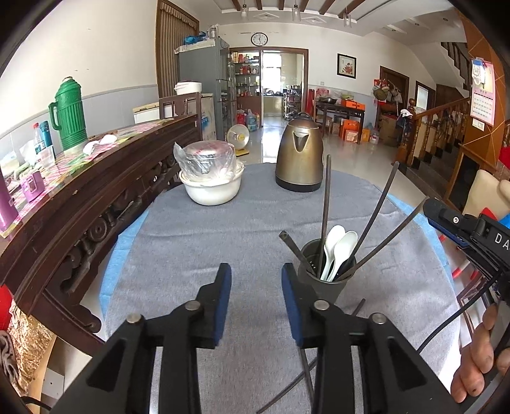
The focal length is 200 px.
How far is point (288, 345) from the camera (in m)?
0.241
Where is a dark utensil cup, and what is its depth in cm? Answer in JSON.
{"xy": [328, 291], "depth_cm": 23.0}
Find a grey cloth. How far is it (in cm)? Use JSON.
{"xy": [181, 243], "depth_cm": 41.3}
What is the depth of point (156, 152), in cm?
56.9
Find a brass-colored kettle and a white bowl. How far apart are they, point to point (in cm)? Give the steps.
Brass-colored kettle: pixel (298, 171), depth ~ 55.5 cm
White bowl: pixel (202, 194), depth ~ 49.5 cm
Difference in the image plane ~ 27.4 cm
Depth difference = 55.5 - 49.5 = 6.0 cm
Distance = sqrt(difference in the image plane**2 + depth difference**2) = sqrt(27.4**2 + 6.0**2) = 28.0 cm
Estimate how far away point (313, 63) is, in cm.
322.1
